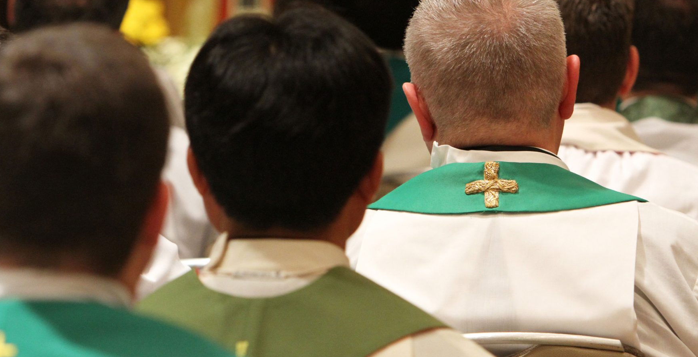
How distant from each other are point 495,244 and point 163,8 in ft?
41.1

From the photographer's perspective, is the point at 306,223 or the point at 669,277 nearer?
the point at 306,223

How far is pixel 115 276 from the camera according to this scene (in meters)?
2.33

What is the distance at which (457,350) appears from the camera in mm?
2876

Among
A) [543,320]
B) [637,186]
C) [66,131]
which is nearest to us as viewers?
[66,131]

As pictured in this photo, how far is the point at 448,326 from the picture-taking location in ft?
9.64

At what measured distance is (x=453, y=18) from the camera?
14.1 ft

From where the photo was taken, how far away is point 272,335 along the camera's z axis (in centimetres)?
290

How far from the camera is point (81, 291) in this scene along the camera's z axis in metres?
2.22

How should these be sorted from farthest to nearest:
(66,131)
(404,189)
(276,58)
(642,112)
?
(642,112) → (404,189) → (276,58) → (66,131)

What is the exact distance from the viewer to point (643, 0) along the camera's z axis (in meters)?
7.07

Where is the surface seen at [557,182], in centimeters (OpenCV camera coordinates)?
(42, 1, 413)

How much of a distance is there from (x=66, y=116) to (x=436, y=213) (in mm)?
2069

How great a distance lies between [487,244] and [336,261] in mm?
962

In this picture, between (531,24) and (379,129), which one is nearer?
(379,129)

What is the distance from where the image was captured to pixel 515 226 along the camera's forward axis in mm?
3982

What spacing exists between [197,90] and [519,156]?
1181 mm

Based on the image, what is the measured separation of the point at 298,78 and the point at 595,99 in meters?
2.76

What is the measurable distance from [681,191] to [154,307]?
2437mm

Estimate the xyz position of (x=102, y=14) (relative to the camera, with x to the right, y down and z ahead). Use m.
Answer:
(-0.78, -0.52, 6.48)

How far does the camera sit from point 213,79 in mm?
3065

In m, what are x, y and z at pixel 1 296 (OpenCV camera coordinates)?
(-0.37, 0.13, 2.20)

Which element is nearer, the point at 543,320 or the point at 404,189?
the point at 543,320
